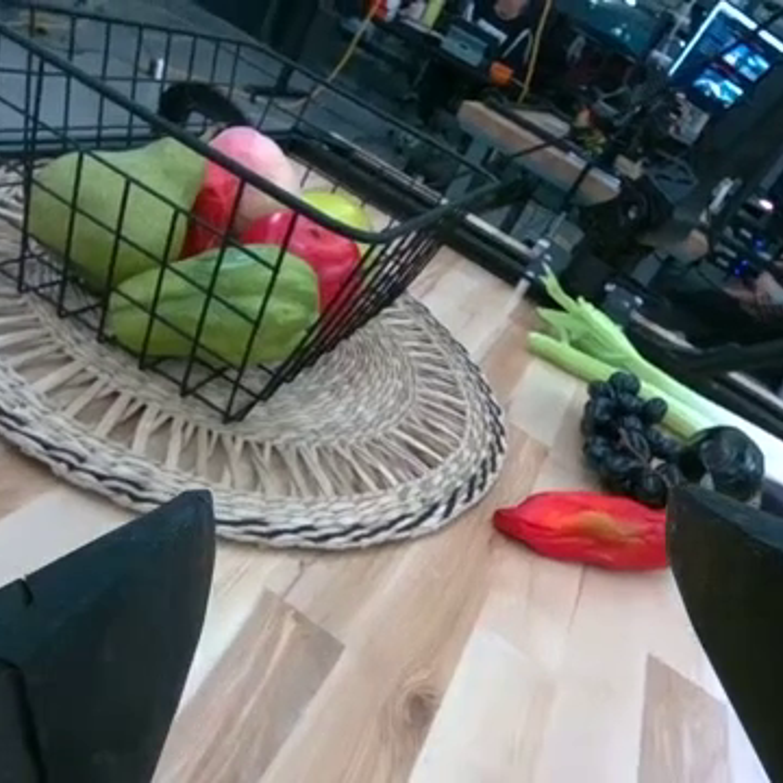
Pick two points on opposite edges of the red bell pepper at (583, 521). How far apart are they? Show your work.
Real span ≈ 3.8 cm
Edges: (577, 560), (589, 492)
Span in the image = sqrt((589 - 577)^2 + (560 - 492)^2) = 69 px
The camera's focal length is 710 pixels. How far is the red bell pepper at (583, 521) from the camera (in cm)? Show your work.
Depth = focal length * real span / span in the image = 710 * 3.8 / 69 = 39.1 cm
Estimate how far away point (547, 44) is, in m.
3.62
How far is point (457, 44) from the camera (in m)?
3.49
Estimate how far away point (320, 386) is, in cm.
41.2
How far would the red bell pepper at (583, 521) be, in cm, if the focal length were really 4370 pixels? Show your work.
Depth = focal length * real span / span in the image = 4370 * 3.8 / 69 = 240.7 cm
